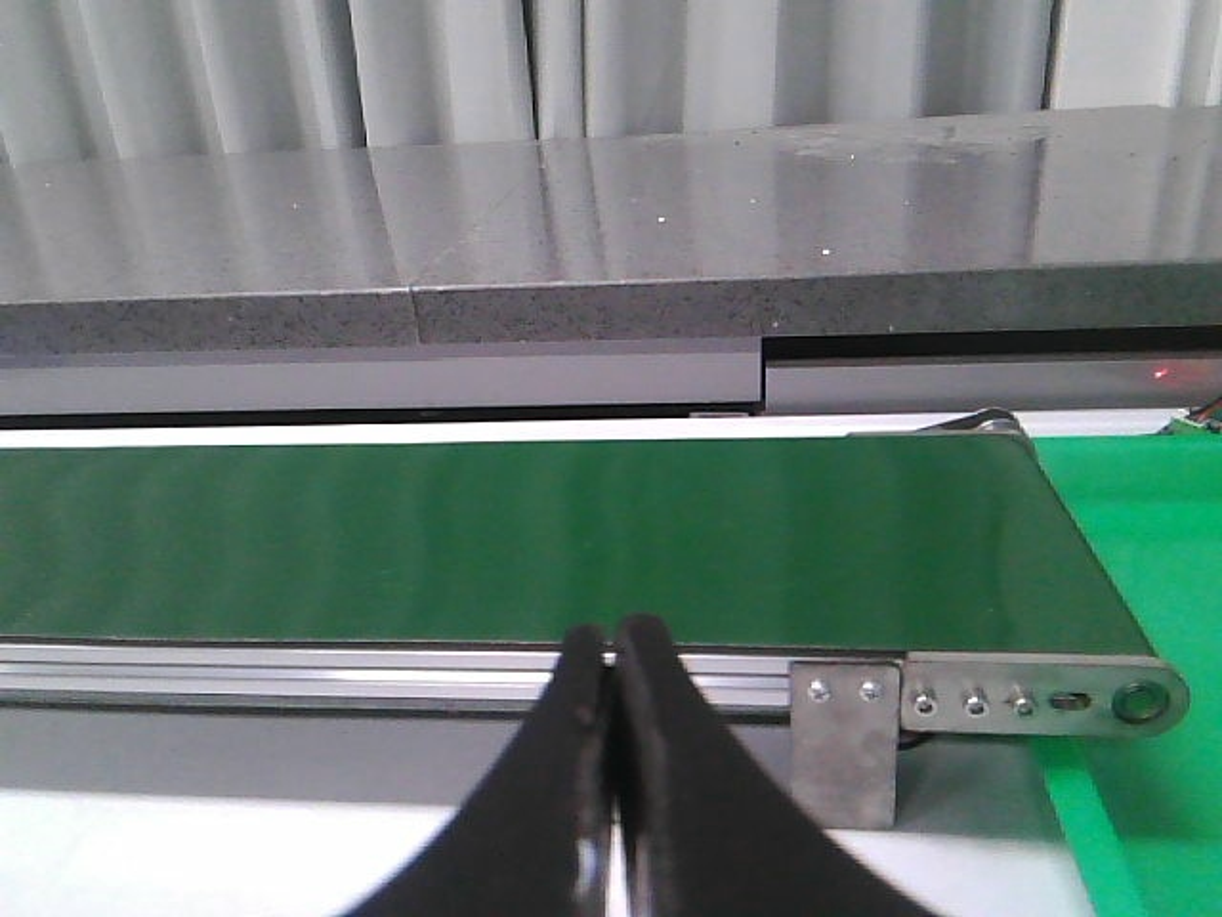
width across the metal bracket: 1.2 in
